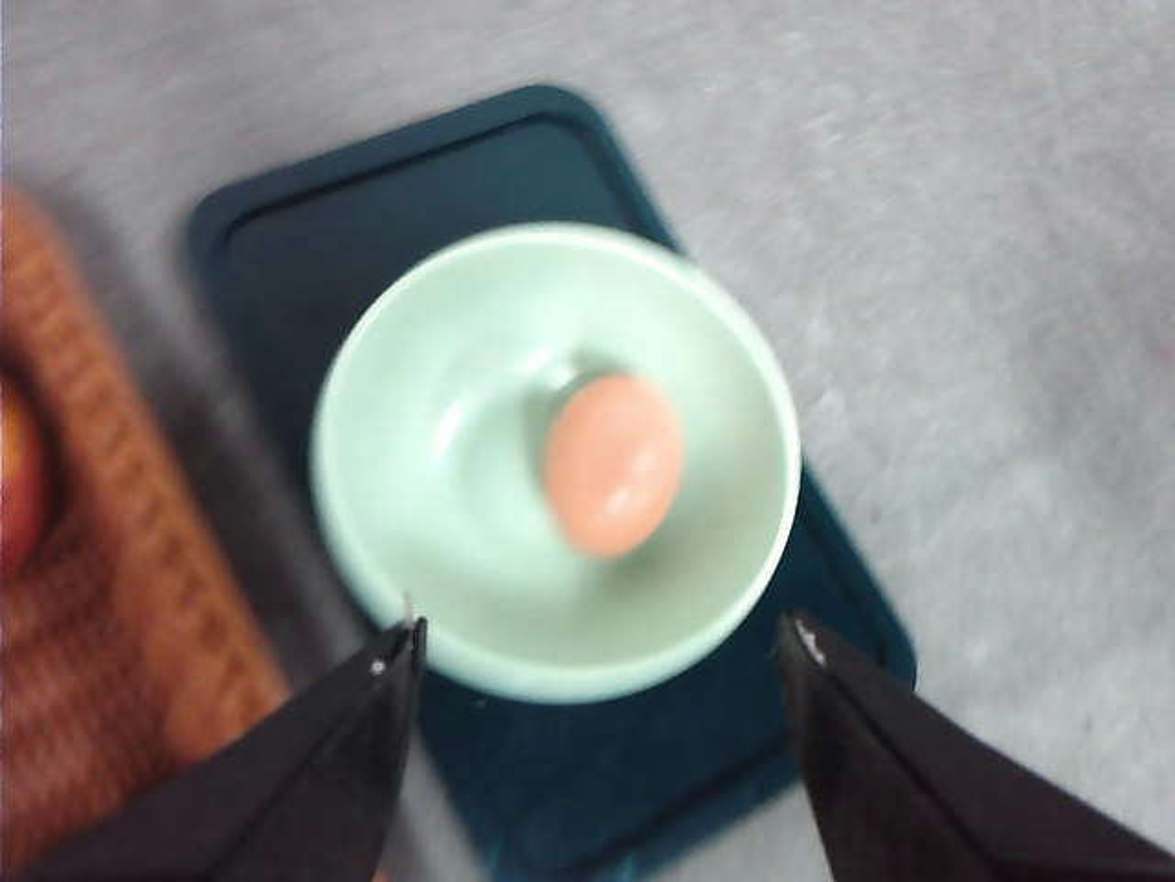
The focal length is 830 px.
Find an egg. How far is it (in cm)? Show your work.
Position in the image: (614, 458)
Opposite edges: (614, 375), (614, 555)
Size in pixels = 555 − 375 = 180 px
Actual size ≈ 6.1 cm
Distance from the camera = focal length × actual size / size in pixels = 830 × 6.1 / 180 = 28.1 cm
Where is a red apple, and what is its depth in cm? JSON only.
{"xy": [22, 451], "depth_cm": 21.9}
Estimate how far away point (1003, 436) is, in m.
0.332
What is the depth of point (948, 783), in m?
0.081
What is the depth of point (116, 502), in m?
0.204
